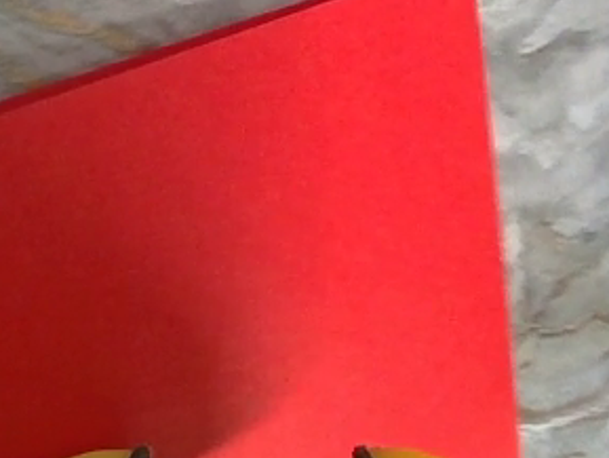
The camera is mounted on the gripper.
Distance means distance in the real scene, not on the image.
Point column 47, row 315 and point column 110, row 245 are 0.4 inches apart.
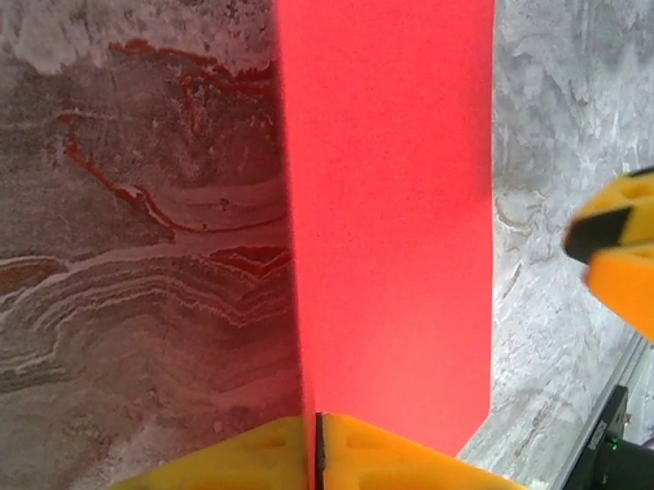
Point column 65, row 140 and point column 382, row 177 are 3.6 inches apart.
